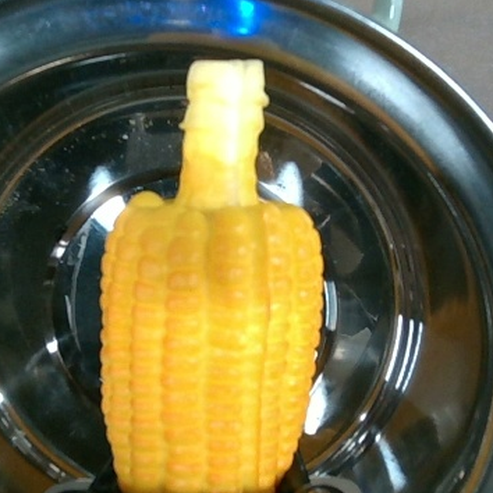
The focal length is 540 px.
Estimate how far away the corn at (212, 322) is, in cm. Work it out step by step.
Physical size ≈ 4.8 cm
Opposite edges: (102, 322), (322, 322)
Apparent size = 322 − 102 = 220 px
Distance from the camera = focal length × physical size / apparent size = 540 × 4.8 / 220 = 11.8 cm
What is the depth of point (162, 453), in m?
0.113
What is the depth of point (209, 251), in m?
0.109
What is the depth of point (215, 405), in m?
0.111
